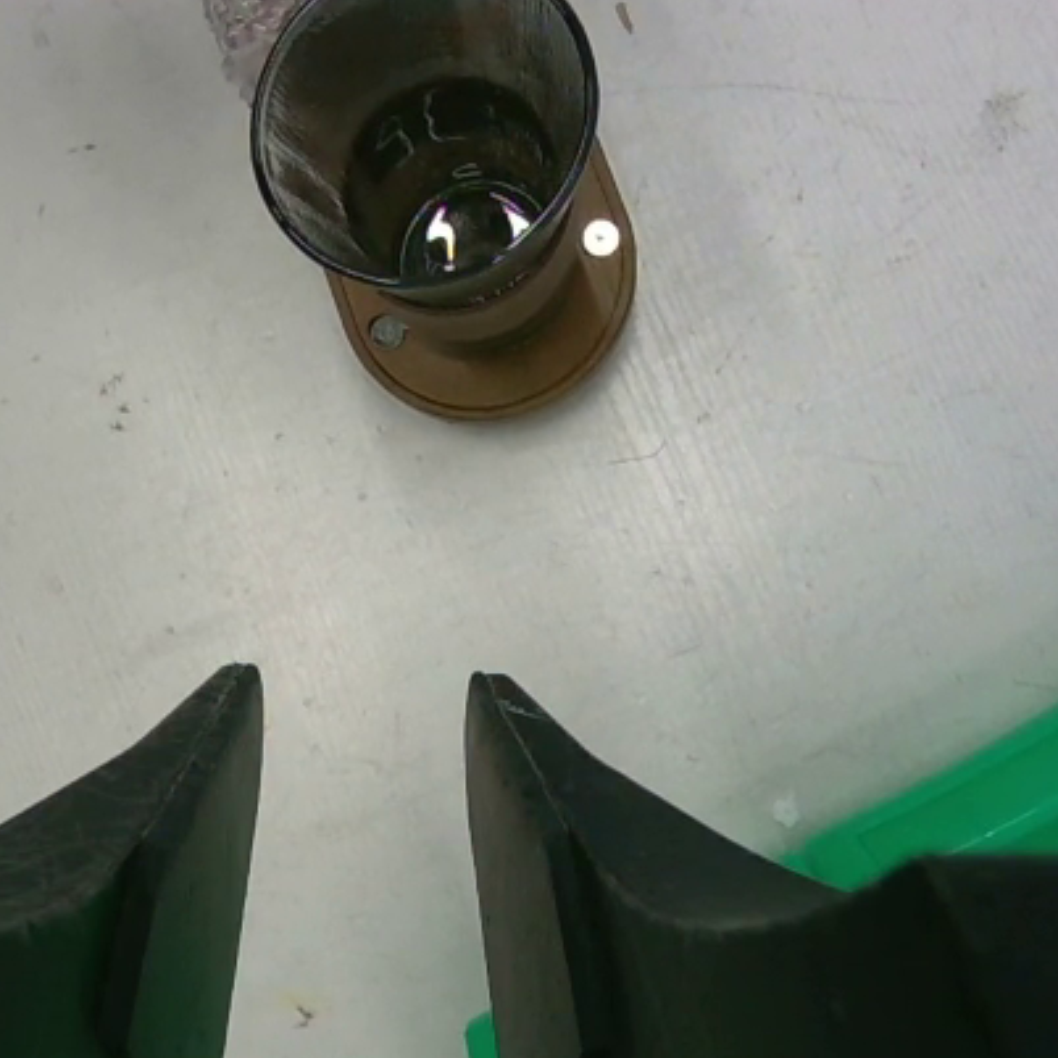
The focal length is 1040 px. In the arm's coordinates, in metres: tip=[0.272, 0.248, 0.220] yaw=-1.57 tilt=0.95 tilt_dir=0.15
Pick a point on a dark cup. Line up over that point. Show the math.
Dark cup: pixel (427, 98)
Where the gripper would land: (501, 663)
Offset right in the image: about -0.009 m
Offset up in the image: about 0.156 m
Image right, in the arm's axes = (cos(yaw), sin(yaw)) = (cos(-1.57), sin(-1.57)) = (0.001, -1.000)
Image up, in the arm's axes = (-sin(yaw), cos(yaw)) = (1.000, 0.001)
Move = offset right * image right + offset up * image up = -0.009 * (0.001, -1.000) + 0.156 * (1.000, 0.001) = (0.156, 0.009) m
Target = tip + move = (0.272, 0.248) + (0.156, 0.009) = (0.428, 0.257) m
Length of the move = sqrt(0.156^2 + 0.009^2) = 0.156 m
Lined up before the move (within 0.02 m)? 0.156 >= 0.02, so no
